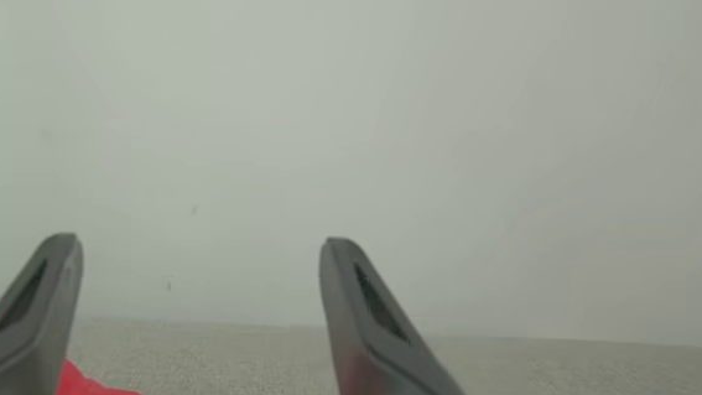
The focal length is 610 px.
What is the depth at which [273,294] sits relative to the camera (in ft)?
2.363

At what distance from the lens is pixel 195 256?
0.692 metres

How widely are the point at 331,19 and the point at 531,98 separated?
22.0 centimetres

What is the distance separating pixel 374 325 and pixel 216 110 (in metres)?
0.576

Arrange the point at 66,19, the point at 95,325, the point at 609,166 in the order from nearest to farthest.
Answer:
the point at 95,325 → the point at 66,19 → the point at 609,166

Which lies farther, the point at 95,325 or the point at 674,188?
the point at 674,188

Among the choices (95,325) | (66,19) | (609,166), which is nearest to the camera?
(95,325)

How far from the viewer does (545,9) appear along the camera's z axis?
25.28 inches

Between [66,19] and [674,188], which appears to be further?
[674,188]

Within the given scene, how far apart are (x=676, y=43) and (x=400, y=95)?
0.268 metres

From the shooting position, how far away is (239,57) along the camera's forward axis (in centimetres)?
61.9

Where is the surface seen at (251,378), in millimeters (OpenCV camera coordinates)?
(-62, 113, 380)

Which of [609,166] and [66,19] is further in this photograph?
[609,166]

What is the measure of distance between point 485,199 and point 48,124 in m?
0.484

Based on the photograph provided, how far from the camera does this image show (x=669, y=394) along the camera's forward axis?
44.1 centimetres

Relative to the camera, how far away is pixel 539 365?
0.455 metres

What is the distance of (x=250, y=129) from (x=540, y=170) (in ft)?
1.008

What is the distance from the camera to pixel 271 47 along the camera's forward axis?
2.034 ft

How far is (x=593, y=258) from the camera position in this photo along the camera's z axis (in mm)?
745

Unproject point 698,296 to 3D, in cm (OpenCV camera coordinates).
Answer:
(37.6, 10.8, 77.6)

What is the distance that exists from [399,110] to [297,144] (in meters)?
0.110

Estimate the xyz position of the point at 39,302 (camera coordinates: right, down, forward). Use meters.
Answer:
(-0.046, 0.016, 0.084)

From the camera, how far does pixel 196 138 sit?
0.642m
